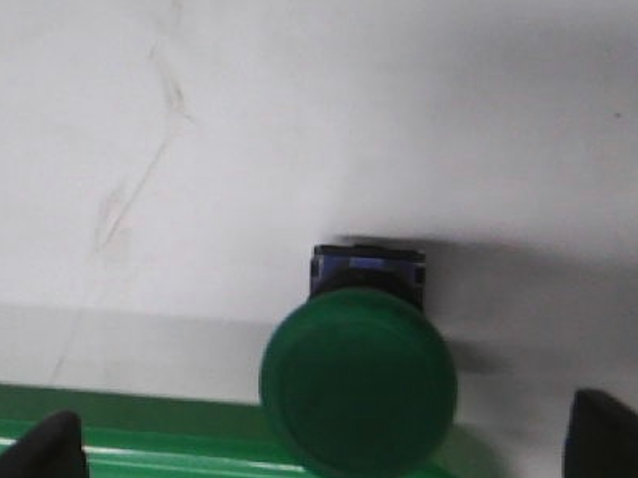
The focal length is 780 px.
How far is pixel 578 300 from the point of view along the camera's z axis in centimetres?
21.9

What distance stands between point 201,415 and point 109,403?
27 mm

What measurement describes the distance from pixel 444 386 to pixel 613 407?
0.044 m

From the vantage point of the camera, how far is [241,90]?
0.220 meters

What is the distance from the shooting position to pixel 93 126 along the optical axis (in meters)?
0.225

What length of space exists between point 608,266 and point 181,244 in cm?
12.0

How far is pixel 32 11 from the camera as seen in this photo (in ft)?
0.731

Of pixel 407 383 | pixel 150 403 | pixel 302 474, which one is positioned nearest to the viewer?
pixel 407 383

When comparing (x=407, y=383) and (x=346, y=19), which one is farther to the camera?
(x=346, y=19)

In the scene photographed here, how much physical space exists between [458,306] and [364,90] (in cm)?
6.6

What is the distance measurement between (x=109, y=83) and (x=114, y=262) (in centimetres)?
5.1

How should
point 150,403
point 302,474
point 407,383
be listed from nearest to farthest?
point 407,383 < point 302,474 < point 150,403

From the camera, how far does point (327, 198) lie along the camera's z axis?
22.1 cm

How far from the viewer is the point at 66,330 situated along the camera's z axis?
0.231 metres

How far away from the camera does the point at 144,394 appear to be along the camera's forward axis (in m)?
0.231

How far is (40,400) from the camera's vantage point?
22.5 cm

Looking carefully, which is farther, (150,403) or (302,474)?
(150,403)

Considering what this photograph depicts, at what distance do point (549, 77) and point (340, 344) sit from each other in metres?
0.107

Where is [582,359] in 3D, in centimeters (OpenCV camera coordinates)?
(7.4, 3.4, 22.0)

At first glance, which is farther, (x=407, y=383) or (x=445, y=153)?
(x=445, y=153)

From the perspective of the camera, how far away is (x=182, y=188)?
22.5 cm

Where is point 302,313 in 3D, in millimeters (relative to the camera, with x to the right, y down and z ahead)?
(-3, 14, 150)

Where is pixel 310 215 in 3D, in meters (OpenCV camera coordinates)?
(-0.002, -0.007, 0.222)
